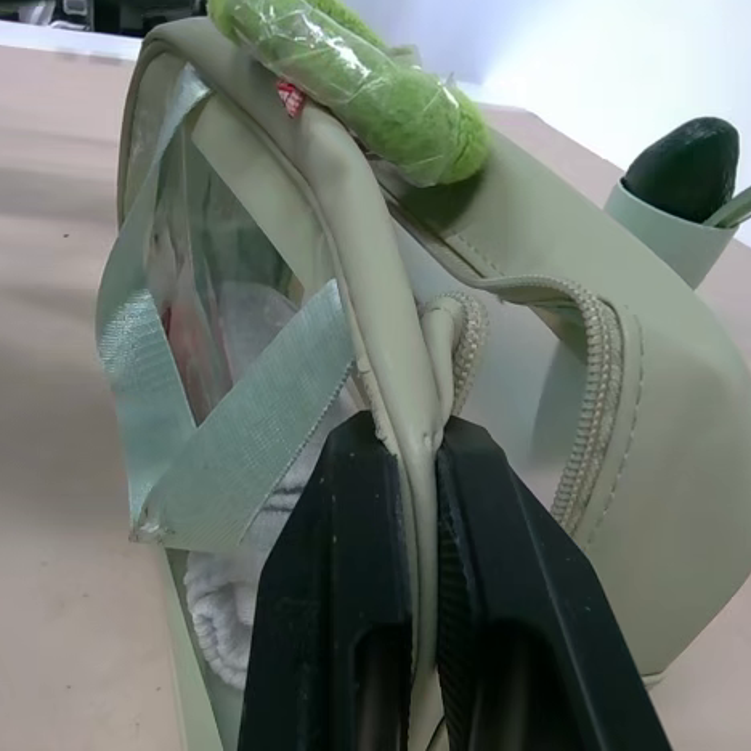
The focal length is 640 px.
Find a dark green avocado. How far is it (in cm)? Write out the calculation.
Pixel: (684, 174)
Edge pixels: (661, 139), (725, 202)
Size in the image = sqrt((725 - 661)**2 + (202 - 139)**2) = 90 px
True size ~ 4.9 cm
Distance = focal length * true size / size in the image = 640 * 4.9 / 90 = 34.8 cm
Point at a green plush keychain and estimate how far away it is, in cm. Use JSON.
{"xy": [416, 121], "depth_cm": 12.4}
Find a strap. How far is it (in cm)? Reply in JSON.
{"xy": [202, 482], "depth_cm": 12.9}
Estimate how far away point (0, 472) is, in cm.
23.1
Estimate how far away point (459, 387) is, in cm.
9.8
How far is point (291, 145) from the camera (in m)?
0.136
